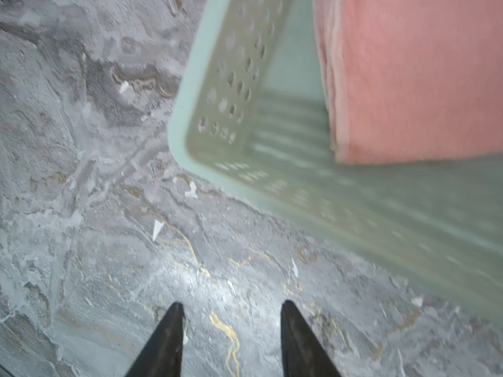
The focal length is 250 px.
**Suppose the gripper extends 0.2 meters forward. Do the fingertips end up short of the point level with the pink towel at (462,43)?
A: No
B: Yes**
A

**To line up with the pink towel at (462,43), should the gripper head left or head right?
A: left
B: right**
B

